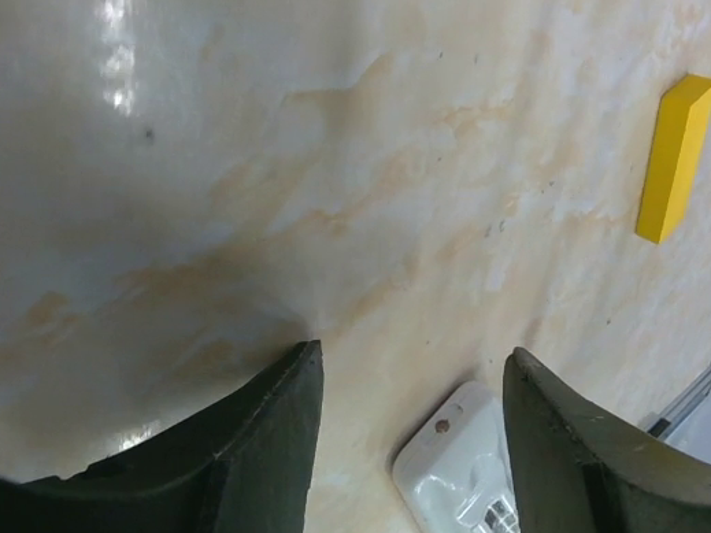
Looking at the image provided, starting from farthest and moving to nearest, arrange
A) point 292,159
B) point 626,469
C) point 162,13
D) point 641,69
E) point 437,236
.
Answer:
point 641,69 → point 437,236 → point 292,159 → point 162,13 → point 626,469

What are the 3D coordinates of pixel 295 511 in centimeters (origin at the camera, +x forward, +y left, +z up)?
(11.6, 1.2, -4.8)

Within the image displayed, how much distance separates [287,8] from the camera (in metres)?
0.108

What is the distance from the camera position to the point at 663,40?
0.217 meters

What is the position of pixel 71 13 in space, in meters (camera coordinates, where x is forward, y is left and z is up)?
(0.087, 0.039, 0.035)

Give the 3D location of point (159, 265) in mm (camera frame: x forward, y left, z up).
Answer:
(113, 36, 0)

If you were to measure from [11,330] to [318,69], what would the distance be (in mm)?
71

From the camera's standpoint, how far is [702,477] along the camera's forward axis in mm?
67

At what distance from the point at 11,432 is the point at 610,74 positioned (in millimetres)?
199

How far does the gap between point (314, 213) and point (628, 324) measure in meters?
0.282

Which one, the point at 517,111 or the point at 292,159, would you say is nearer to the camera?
the point at 292,159

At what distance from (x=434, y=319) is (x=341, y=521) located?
7.9 centimetres

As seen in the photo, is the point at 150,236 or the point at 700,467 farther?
the point at 150,236

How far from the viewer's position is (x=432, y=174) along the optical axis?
15.7 centimetres

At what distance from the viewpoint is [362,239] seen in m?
0.149

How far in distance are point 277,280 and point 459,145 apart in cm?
6.3

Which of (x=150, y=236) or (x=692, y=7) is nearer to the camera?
(x=150, y=236)

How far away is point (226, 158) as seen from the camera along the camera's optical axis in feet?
0.372

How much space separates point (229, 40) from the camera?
104mm

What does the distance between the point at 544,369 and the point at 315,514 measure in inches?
4.09

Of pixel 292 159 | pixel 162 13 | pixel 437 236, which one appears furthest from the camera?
pixel 437 236

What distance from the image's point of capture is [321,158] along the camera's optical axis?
0.423 ft

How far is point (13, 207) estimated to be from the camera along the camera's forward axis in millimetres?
93
